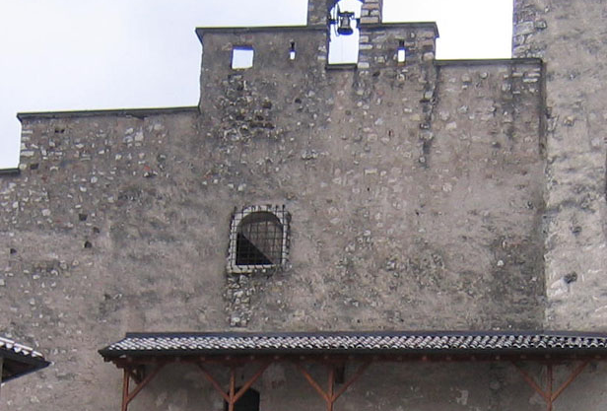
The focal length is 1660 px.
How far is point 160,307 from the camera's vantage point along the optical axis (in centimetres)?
3102

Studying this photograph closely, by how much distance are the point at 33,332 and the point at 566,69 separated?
10961 millimetres

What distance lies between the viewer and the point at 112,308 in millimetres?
31081

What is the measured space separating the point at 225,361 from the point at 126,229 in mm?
4326

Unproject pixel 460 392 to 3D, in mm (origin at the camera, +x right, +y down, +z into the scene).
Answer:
(2690, 3205, 28387)

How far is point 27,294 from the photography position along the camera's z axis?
3145 cm

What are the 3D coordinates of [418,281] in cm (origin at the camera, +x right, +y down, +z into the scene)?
(209, 138, 3017)

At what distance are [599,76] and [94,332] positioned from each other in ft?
34.0

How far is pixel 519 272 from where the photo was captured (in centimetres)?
2962

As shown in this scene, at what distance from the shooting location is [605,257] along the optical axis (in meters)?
28.3

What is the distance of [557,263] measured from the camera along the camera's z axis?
29106 mm

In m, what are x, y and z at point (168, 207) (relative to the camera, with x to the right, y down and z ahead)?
(-2.55, 0.04, 31.59)

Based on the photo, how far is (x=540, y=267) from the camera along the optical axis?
1160 inches

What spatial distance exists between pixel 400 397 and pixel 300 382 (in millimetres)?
1831

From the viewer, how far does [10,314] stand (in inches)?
1233

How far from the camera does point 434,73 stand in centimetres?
3123

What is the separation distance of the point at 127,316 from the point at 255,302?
7.93 ft

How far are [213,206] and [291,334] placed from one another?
334 centimetres
